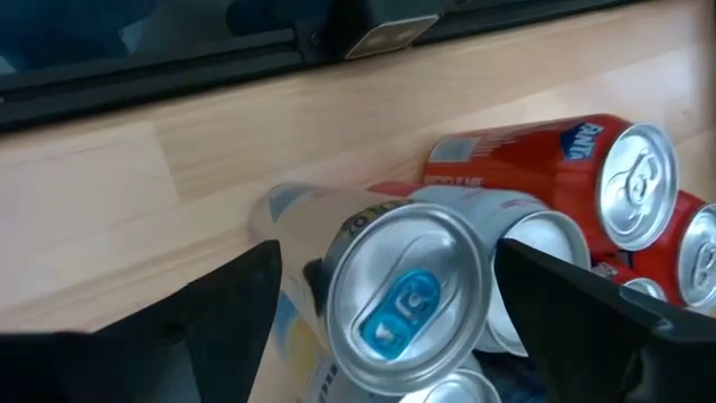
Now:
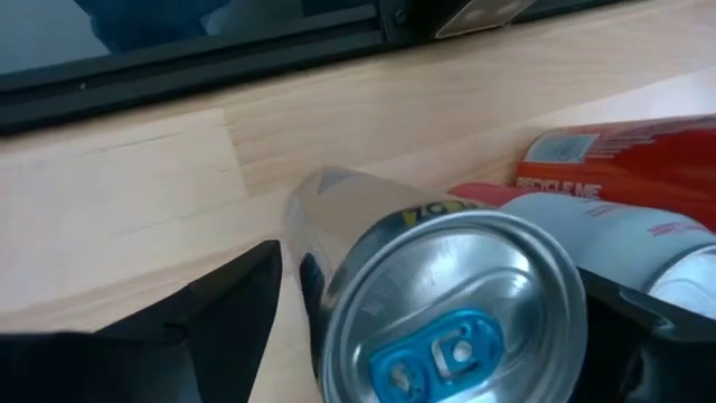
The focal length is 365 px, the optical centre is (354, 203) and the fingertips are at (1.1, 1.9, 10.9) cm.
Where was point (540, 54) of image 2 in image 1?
[438, 71]
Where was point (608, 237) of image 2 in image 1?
[473, 212]
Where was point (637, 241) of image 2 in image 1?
[491, 213]
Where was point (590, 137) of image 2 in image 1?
[474, 140]
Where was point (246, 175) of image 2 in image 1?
[180, 181]
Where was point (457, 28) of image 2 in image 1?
[365, 50]
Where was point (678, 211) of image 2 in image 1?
[527, 192]
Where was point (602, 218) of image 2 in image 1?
[471, 200]
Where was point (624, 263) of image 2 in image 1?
[483, 229]
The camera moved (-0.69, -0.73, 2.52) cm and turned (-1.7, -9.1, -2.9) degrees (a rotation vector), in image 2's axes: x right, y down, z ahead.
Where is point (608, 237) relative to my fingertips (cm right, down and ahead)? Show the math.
Match in image 1: (473, 212)
Lens distortion: small
Without the rotation = (473, 212) rotated by (1.7, 9.1, 2.9) degrees = (541, 209)
Disparity in x = 541 - 608 = -67 px
Pixels from centre = 541 - 354 = 187 px
Depth = (focal length · move right - pixels from centre · move ahead) / disparity = (365 · (-0.69) - 187 · 2.52) / (-67) = (-251.85 - 471.24) / (-67) = -723.09 / (-67) = 10.8 cm
Right of the camera = (x - centre x) · depth / focal length = (608 - 354) · 10.8 / 365 = 7.5 cm
Down from the camera = (y - centre y) · depth / focal length = (237 - 203) · 10.8 / 365 = 1.0 cm
Offset = (right, down, depth) - fingertips = (7.5, 1.0, 10.8) - (1.1, 1.9, 10.9) = (6.4, -0.9, -0.1) cm
If I closed now, would that point be between the fingertips? no
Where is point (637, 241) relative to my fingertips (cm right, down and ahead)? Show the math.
Match in image 1: (491, 213)
Lens distortion: small
Without the rotation = (491, 213) rotated by (1.7, 9.1, 2.9) degrees = (561, 211)
Disparity in x = 561 - 637 = -76 px
Pixels from centre = 561 - 354 = 207 px
Depth = (focal length · move right - pixels from centre · move ahead) / disparity = (365 · (-0.69) - 207 · 2.52) / (-76) = (-251.85 - 521.64) / (-76) = -773.49 / (-76) = 10.2 cm
Right of the camera = (x - centre x) · depth / focal length = (637 - 354) · 10.2 / 365 = 7.9 cm
Down from the camera = (y - centre y) · depth / focal length = (241 - 203) · 10.2 / 365 = 1.1 cm
Offset = (right, down, depth) - fingertips = (7.9, 1.1, 10.2) - (1.1, 1.9, 10.9) = (6.8, -0.8, -0.7) cm
If I closed now, would that point be between the fingertips? no
